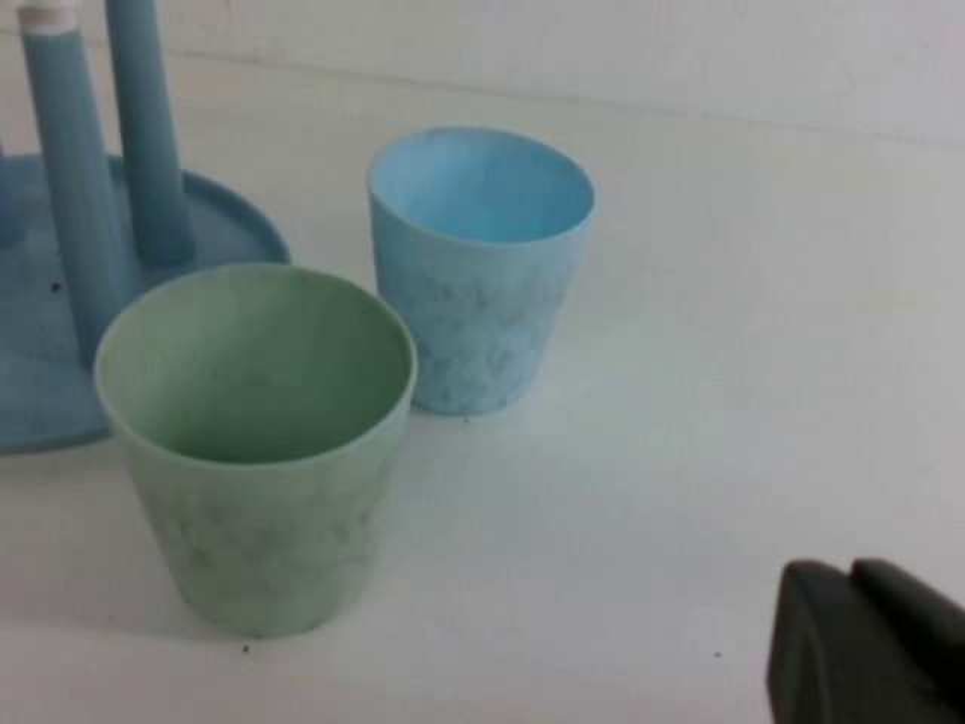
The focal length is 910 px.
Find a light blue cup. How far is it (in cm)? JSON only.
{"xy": [478, 264], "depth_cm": 28.7}
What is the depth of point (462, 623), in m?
0.28
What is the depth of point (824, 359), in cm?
40.2
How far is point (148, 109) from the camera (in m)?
0.35
